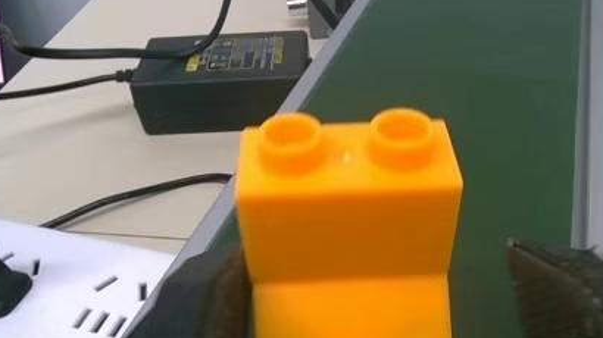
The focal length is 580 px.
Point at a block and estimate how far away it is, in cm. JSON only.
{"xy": [344, 205], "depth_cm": 8.8}
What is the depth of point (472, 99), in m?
0.179
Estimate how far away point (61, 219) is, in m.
0.262
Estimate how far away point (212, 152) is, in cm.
30.0
